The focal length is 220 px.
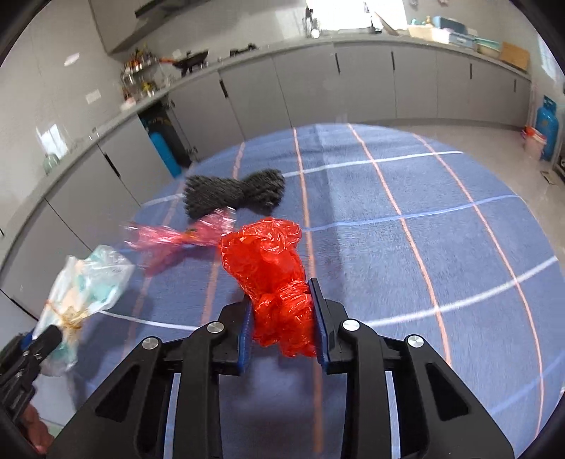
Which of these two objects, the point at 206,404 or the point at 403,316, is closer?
the point at 206,404

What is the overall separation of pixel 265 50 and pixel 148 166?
1053 mm

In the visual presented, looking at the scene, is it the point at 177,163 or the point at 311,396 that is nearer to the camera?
the point at 311,396

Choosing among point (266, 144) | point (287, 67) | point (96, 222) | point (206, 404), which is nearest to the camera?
point (206, 404)

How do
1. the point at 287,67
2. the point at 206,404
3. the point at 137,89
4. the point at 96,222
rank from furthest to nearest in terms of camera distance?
the point at 137,89, the point at 287,67, the point at 96,222, the point at 206,404

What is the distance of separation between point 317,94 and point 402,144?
4.509 feet

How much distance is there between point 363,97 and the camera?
1296 mm

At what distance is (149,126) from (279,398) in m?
1.886

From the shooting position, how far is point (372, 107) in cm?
134.9

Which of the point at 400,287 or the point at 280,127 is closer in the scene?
the point at 400,287

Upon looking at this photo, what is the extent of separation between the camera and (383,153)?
243mm

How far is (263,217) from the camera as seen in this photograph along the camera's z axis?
225mm

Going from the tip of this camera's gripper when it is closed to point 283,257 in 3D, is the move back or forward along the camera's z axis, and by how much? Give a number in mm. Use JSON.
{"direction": "back", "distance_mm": 27}

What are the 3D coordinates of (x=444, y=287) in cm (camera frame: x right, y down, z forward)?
(12.3, 4.2, 12.5)

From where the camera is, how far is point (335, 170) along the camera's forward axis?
244 mm

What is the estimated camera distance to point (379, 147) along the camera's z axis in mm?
252

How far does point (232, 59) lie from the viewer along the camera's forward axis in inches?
43.37

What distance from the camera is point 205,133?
1.538 metres

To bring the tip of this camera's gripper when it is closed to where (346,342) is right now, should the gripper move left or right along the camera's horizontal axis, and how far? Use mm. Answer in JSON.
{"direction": "right", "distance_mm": 24}

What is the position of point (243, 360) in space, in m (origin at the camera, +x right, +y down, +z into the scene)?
(-0.012, 0.044, 0.065)

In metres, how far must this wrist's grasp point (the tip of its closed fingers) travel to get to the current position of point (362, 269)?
0.070

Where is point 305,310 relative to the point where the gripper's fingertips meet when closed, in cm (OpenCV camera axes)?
(1.1, -0.2, -3.8)

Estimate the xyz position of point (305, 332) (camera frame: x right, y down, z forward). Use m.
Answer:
(0.011, 0.045, 0.090)

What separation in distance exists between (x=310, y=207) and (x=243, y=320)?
155 millimetres

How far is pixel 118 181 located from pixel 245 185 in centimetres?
100.6

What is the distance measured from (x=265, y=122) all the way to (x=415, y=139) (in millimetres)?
1464

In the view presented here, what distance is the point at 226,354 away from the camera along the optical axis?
6.6 cm
